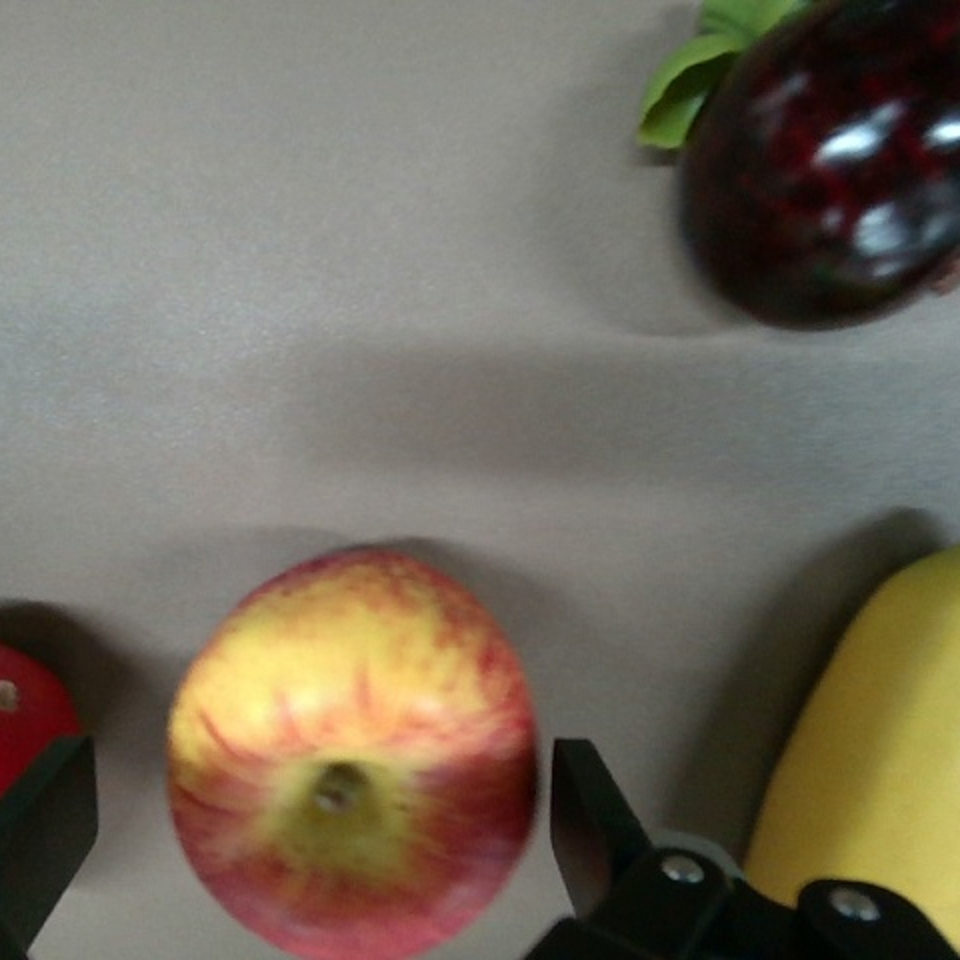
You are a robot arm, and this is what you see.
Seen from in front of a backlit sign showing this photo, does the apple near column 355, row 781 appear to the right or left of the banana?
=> left
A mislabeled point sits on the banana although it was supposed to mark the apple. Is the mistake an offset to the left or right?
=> right
